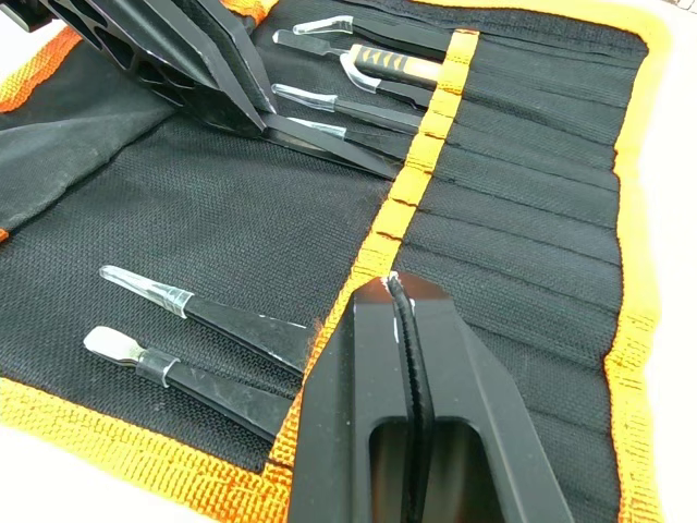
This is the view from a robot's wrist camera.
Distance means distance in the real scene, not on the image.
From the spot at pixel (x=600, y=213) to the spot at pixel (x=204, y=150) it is 13 centimeters.
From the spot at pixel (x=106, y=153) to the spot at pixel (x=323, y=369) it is 11 centimeters.
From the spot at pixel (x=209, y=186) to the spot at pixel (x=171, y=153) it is 2 centimeters.
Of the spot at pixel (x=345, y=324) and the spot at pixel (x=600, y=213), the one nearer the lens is the spot at pixel (x=345, y=324).
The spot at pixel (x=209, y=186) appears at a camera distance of 13 centimeters.
